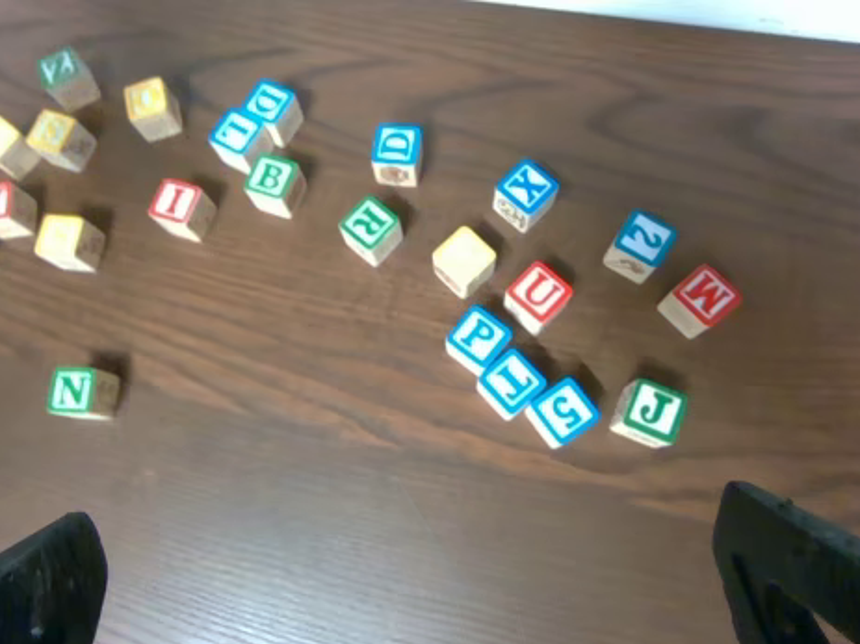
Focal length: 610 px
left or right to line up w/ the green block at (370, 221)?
Left.
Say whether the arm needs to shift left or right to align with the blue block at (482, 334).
Right.
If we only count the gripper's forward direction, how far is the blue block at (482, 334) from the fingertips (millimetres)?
263 millimetres.
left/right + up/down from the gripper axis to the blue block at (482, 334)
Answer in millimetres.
53 millimetres to the right and 84 millimetres down.
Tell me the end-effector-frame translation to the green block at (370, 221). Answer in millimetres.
16 millimetres to the left, 28 millimetres down and 319 millimetres forward.
